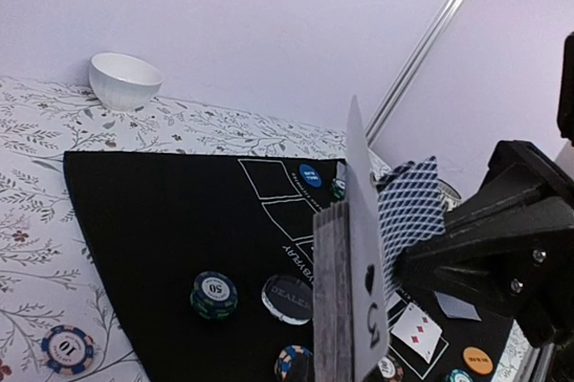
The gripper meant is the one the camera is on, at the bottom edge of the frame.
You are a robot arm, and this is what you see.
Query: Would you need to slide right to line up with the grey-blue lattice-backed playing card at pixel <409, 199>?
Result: Yes
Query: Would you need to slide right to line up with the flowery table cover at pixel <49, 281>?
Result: No
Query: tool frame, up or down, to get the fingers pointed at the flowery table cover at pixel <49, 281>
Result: down
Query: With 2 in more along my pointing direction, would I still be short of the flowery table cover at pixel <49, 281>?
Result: Yes
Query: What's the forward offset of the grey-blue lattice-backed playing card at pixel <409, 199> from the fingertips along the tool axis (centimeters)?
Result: 4.3
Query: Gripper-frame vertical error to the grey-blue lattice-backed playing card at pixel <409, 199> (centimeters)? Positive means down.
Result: -3.2
